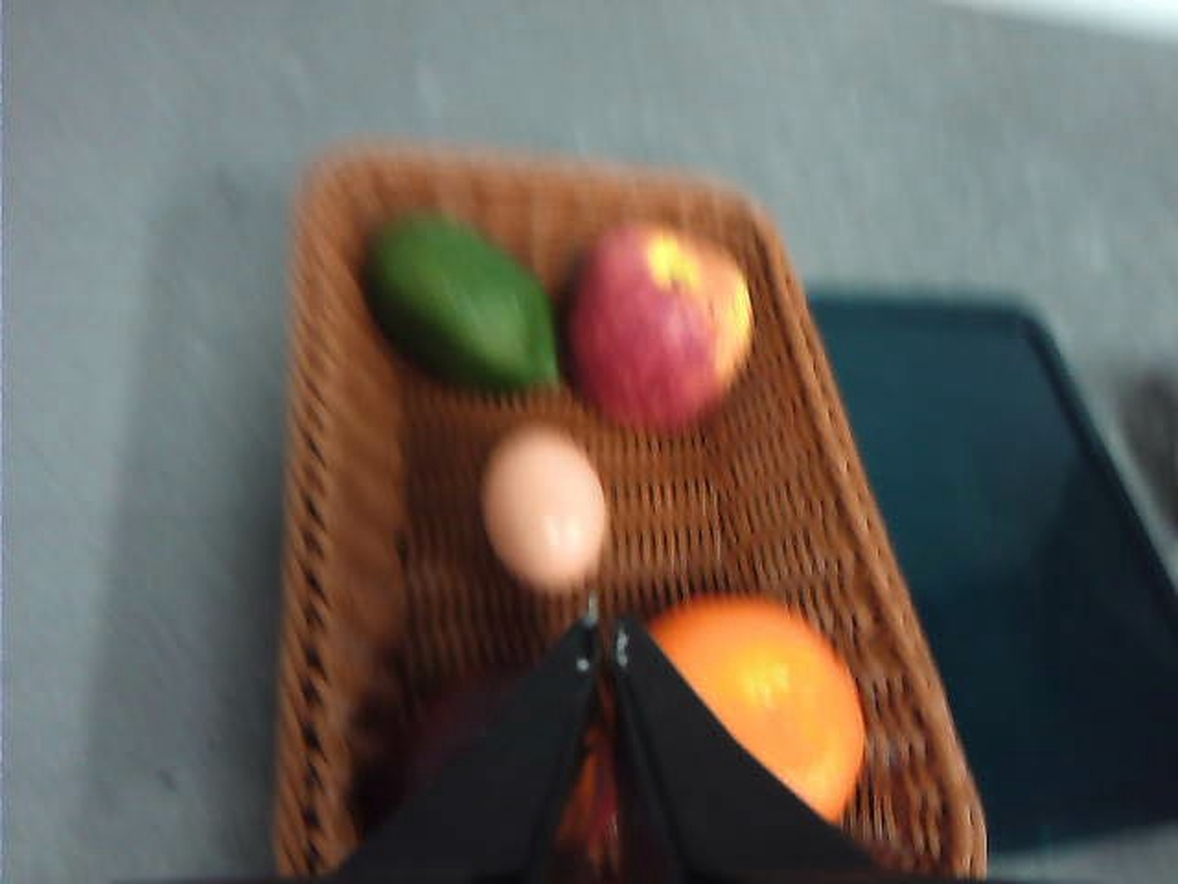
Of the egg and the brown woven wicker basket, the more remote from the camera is the brown woven wicker basket.
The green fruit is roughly 2.2 inches across.
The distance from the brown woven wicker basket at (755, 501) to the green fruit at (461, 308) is 5.3 inches.
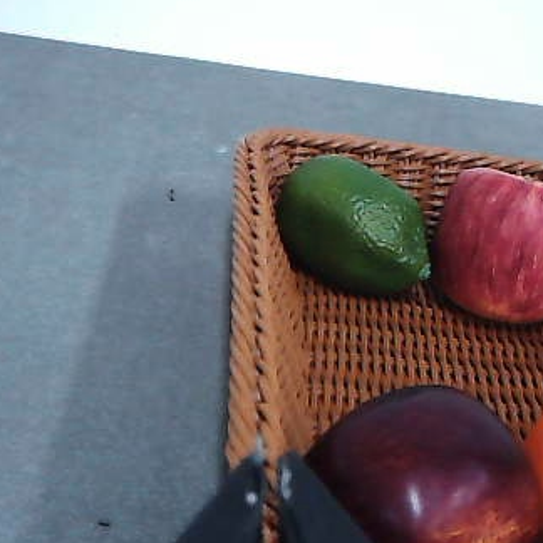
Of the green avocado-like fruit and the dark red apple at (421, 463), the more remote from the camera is the green avocado-like fruit.
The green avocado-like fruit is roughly 2.3 inches across.
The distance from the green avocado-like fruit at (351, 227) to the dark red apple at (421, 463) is 6.6 inches.
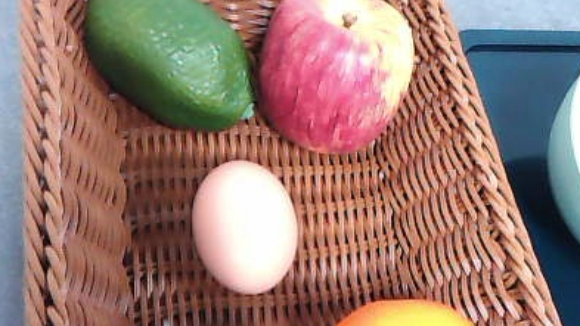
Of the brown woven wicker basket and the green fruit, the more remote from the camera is the brown woven wicker basket.
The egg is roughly 1.7 inches across.
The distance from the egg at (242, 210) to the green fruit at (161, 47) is 3.1 inches.
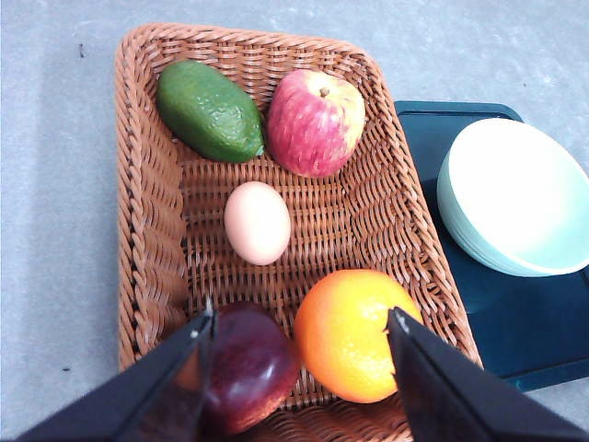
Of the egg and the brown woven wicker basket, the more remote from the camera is the brown woven wicker basket.
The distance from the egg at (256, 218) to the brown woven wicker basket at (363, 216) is 3.8 inches.
